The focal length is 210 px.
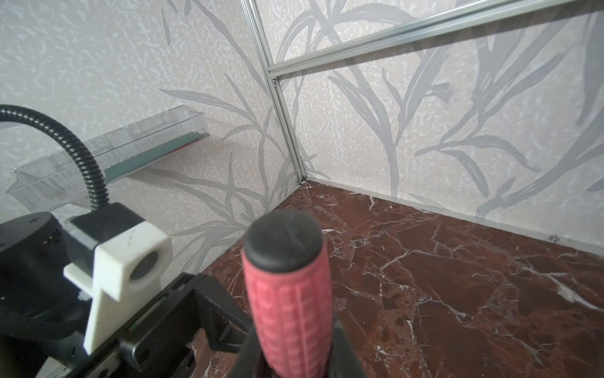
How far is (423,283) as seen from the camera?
0.417m

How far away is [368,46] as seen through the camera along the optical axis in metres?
0.453

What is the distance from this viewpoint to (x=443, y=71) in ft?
1.379

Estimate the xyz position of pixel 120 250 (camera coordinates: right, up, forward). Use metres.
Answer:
(-0.089, -0.029, 0.109)

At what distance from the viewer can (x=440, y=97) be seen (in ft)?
1.466

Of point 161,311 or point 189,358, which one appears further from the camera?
point 189,358

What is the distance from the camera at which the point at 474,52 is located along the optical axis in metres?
0.376

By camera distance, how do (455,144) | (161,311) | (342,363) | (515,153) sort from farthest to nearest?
(455,144) > (515,153) > (161,311) > (342,363)

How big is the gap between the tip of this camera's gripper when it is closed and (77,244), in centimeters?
11.2

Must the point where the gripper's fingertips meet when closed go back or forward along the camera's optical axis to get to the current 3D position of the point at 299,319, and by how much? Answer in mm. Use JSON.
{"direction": "back", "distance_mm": 40}

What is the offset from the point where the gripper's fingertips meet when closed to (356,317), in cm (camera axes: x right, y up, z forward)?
(12.0, -17.6, 31.1)

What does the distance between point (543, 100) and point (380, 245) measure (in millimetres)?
371

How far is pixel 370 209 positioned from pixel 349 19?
450mm

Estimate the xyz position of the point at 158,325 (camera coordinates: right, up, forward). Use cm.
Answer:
(-9.6, -8.9, 15.1)

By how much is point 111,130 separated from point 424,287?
75.8cm

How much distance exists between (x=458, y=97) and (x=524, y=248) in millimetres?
301

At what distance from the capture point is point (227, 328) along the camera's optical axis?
19.5 cm

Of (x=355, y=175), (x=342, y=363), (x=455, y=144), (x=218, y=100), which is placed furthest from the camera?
(x=355, y=175)

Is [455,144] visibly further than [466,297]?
Yes

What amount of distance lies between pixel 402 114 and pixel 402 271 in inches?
13.41

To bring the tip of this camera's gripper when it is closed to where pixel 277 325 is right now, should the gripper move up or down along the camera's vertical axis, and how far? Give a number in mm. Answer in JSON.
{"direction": "up", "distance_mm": 18}

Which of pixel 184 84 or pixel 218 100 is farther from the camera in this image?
pixel 218 100

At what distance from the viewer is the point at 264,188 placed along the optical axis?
827 mm

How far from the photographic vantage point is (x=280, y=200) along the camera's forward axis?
2.927ft

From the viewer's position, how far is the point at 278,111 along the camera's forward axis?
79.0cm

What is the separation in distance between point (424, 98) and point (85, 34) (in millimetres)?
737

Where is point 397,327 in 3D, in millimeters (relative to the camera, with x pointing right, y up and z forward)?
(181, -224, 372)
